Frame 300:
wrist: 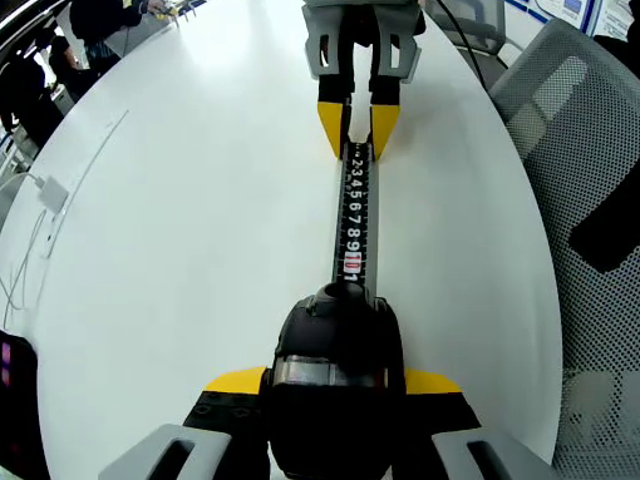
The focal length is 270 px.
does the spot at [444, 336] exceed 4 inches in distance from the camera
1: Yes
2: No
1
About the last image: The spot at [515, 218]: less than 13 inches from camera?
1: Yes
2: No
1
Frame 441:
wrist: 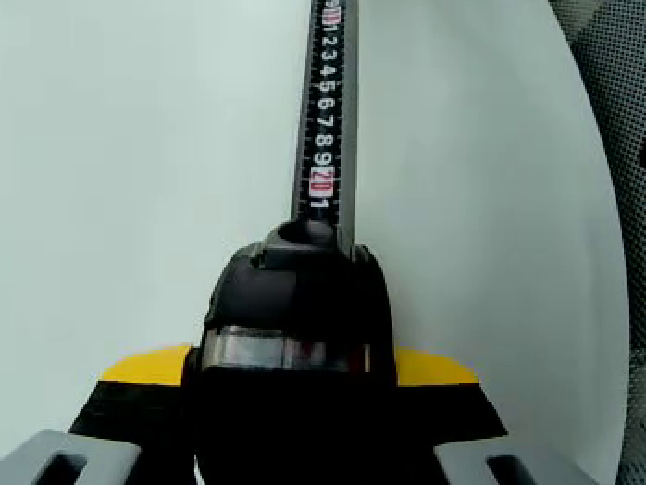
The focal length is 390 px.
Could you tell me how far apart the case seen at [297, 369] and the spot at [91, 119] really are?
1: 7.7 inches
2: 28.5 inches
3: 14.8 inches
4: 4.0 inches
1
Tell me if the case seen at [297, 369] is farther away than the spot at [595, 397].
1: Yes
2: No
2
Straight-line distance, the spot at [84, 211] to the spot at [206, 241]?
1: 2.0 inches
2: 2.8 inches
2
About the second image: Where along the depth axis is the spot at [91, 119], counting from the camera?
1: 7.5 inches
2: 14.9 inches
1
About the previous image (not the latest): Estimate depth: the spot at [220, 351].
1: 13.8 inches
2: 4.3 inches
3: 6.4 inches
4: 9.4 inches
3
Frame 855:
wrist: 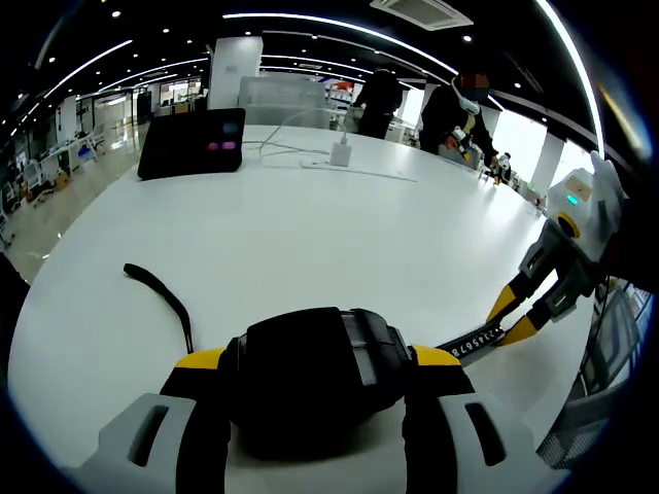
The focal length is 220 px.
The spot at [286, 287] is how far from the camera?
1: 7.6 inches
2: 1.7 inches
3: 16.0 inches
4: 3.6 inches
1
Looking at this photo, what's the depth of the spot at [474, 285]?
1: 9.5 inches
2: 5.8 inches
1
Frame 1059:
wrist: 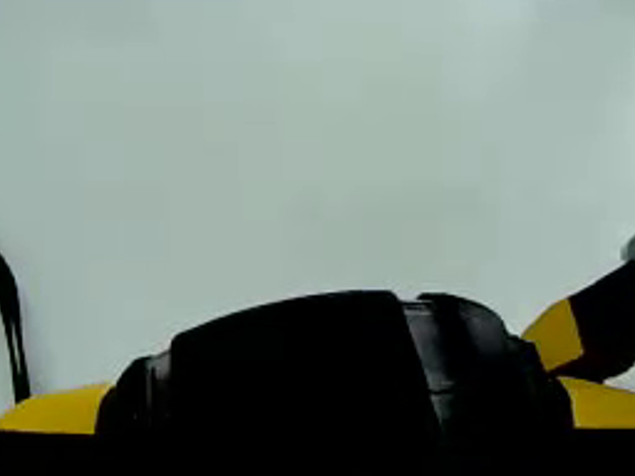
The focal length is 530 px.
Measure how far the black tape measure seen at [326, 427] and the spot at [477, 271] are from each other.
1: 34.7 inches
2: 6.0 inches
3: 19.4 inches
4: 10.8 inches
2
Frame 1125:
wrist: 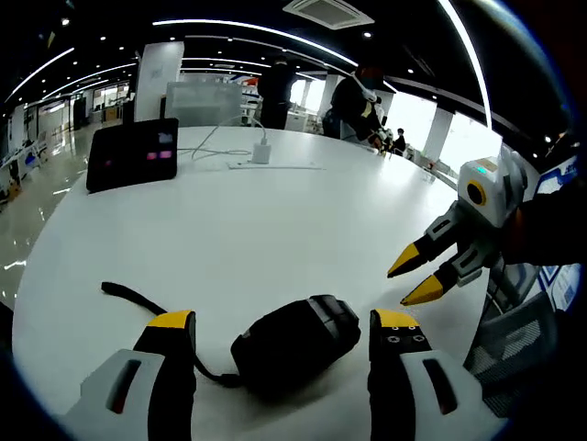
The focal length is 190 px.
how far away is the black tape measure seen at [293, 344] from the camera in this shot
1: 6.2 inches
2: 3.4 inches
2
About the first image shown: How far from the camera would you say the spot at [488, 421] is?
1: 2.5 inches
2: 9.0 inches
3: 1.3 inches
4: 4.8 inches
4
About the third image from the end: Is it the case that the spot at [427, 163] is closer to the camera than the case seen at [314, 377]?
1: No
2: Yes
1
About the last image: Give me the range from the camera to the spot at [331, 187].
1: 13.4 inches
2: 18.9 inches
2
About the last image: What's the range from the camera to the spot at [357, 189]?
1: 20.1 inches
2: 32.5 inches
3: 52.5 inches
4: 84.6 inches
1
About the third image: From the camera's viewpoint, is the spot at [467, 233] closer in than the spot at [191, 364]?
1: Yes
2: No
2
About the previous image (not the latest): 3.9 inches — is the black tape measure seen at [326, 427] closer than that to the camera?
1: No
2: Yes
2
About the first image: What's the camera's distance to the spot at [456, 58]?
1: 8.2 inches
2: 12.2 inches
2
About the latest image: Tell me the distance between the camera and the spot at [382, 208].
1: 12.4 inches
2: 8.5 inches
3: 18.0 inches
3
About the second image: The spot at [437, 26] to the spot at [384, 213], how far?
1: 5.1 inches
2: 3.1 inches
1
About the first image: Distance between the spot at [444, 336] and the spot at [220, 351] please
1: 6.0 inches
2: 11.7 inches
1
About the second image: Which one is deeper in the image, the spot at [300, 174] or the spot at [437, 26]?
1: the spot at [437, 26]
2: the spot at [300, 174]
1
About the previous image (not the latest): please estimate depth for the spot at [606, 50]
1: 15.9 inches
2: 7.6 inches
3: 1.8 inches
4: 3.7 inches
1
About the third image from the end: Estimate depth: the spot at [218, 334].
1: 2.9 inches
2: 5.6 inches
2
